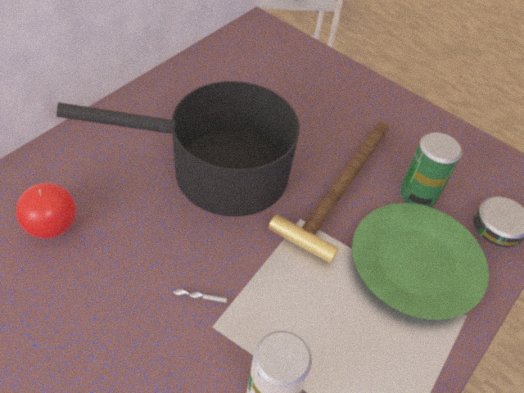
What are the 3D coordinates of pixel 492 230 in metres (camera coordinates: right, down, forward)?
(0.366, 0.054, 0.890)

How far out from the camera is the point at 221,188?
846 millimetres

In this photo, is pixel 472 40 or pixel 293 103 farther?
pixel 472 40

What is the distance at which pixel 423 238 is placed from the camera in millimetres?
901

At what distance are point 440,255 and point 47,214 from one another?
1.959 feet

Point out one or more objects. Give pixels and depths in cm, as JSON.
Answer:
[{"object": "hammer", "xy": [328, 202], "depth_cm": 90.3}, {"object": "plate", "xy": [420, 261], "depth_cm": 87.2}]

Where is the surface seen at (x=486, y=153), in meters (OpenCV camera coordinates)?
(0.420, -0.080, 1.046)

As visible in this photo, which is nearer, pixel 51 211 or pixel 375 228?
pixel 51 211

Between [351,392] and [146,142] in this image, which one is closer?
[351,392]

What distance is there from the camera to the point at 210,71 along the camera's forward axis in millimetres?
1124

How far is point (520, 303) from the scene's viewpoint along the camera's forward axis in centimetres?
164.9

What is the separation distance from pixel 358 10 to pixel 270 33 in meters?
1.486

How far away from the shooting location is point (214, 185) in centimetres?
84.3

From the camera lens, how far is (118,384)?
71.5cm

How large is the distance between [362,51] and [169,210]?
1.700 m

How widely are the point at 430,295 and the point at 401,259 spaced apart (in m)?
0.070

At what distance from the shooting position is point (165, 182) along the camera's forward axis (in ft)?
3.061

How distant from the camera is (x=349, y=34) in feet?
7.981
